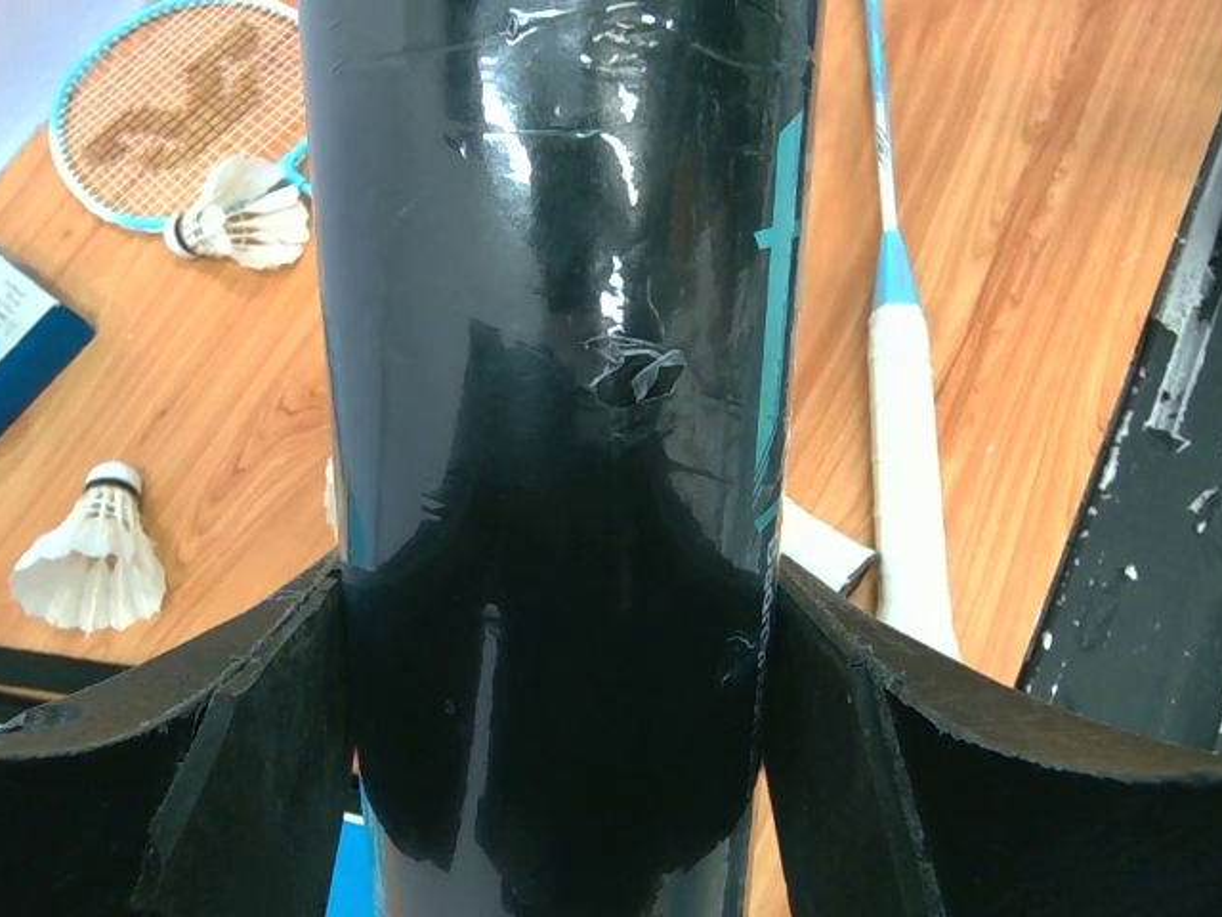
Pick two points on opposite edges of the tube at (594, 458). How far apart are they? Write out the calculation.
Real size ≈ 5.6 cm
Endpoints: (337, 458), (781, 458)
Apparent size = 781 - 337 = 444 px
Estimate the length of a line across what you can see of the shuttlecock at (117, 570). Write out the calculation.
Real size ≈ 5.8 cm
Endpoints: (61, 525), (159, 605)
Apparent size = sqrt((159 - 61)^2 + (605 - 525)^2) = 127 px
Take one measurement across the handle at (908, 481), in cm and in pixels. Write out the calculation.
Real size ≈ 2.6 cm
Endpoints: (875, 485), (940, 478)
Apparent size = sqrt((940 - 875)^2 + (485 - 478)^2) = 65 px
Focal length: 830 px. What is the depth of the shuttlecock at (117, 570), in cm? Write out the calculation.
Depth = focal length * real size / apparent size = 830 * 5.8 / 127 = 37.9 cm
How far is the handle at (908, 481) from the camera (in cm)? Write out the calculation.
Depth = focal length * real size / apparent size = 830 * 2.6 / 65 = 33.2 cm
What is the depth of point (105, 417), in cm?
47.0
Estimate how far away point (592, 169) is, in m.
0.082
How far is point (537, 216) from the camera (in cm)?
8.3
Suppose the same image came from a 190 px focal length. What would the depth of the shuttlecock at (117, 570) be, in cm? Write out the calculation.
Depth = focal length * real size / apparent size = 190 * 5.8 / 127 = 8.7 cm
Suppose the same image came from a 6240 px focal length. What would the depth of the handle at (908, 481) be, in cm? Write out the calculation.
Depth = focal length * real size / apparent size = 6240 * 2.6 / 65 = 249.6 cm
